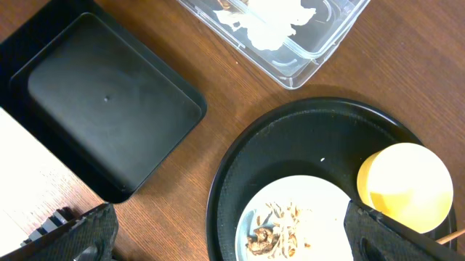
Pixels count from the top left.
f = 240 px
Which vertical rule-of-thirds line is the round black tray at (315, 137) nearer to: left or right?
right
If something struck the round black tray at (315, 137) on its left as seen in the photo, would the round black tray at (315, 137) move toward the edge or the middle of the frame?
the edge
